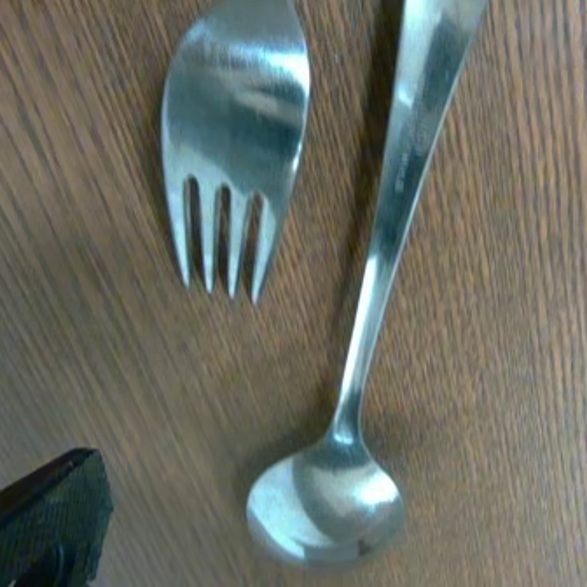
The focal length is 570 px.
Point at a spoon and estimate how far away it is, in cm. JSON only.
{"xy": [369, 308], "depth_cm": 13.4}
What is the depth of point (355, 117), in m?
0.118
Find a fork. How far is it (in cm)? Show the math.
Pixel: (234, 124)
Endpoints: (161, 114), (305, 134)
Size in the image = √((305 − 161)² + (134 − 114)²) = 145 px
True size ≈ 2.7 cm
Distance = focal length × true size / size in the image = 570 × 2.7 / 145 = 10.6 cm
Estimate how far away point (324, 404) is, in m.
0.149
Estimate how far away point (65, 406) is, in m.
0.156
